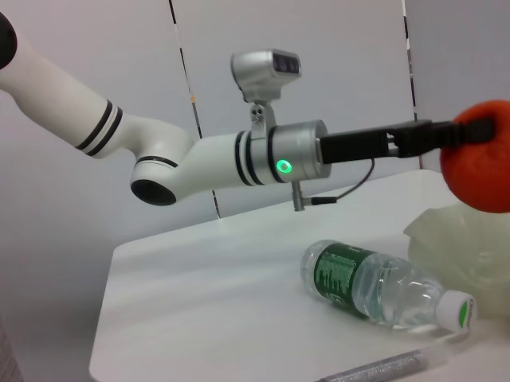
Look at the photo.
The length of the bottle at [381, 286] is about 17.9 centimetres.
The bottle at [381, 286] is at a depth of 42.5 centimetres.
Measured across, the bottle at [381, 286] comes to 6.0 centimetres.
